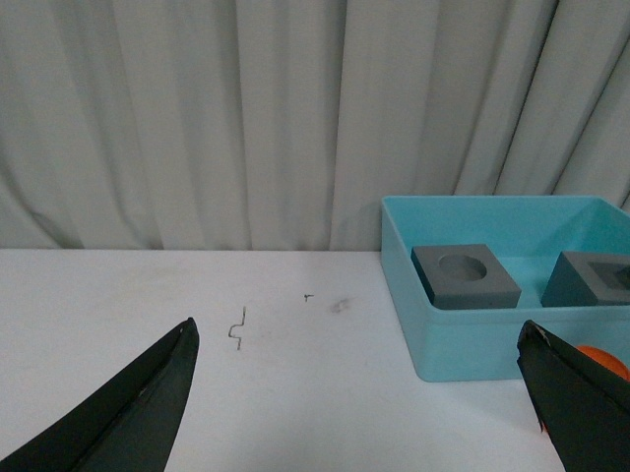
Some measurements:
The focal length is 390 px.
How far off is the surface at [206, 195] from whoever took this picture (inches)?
21.1
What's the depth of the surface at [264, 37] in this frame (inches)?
16.4
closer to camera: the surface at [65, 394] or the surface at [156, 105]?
surface at [65, 394]
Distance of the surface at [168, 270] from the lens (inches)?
21.7
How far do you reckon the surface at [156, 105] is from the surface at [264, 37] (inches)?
5.8
